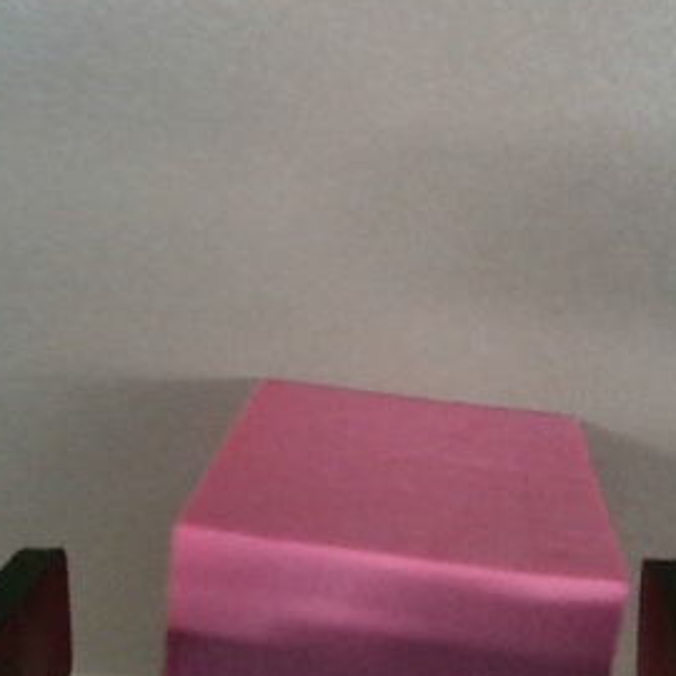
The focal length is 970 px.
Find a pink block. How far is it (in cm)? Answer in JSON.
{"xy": [399, 574], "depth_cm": 12.1}
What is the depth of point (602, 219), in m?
0.174
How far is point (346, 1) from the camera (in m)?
0.168
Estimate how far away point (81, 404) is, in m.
0.184
